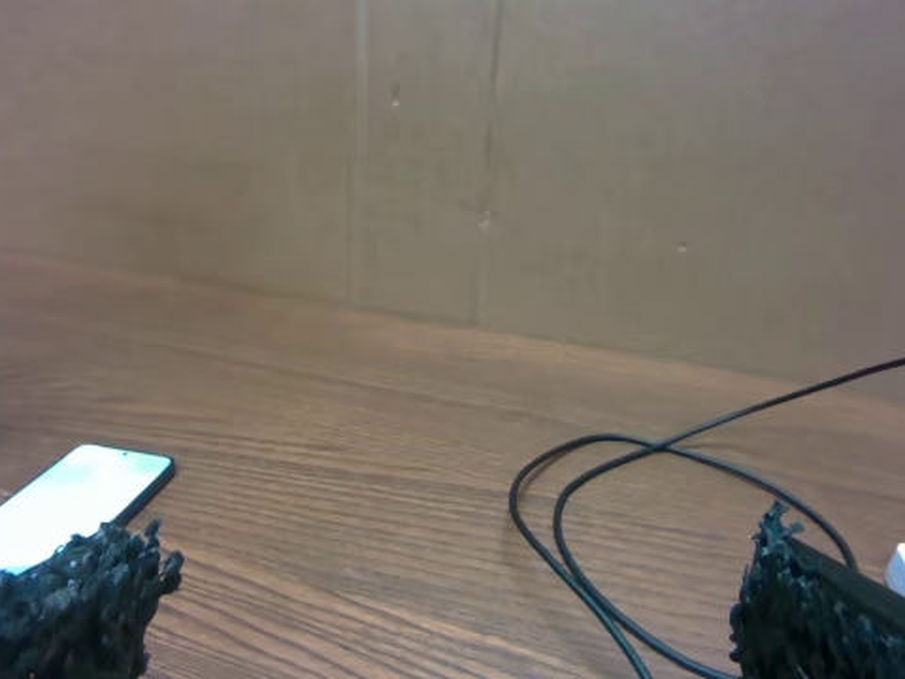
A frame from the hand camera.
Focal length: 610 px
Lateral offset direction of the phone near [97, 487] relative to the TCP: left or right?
left
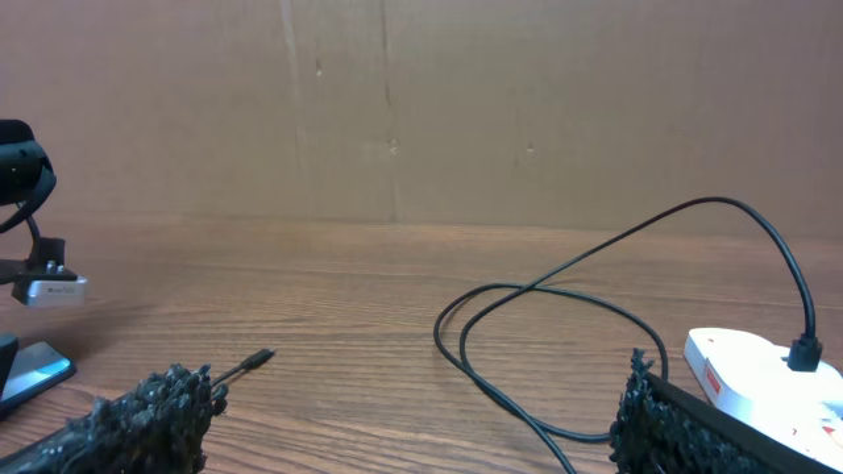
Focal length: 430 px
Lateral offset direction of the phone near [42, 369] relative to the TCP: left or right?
left
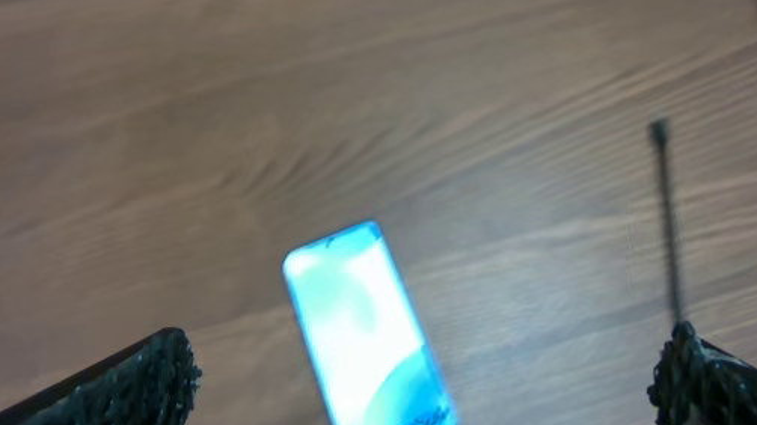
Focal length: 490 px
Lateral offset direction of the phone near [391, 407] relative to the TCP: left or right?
left
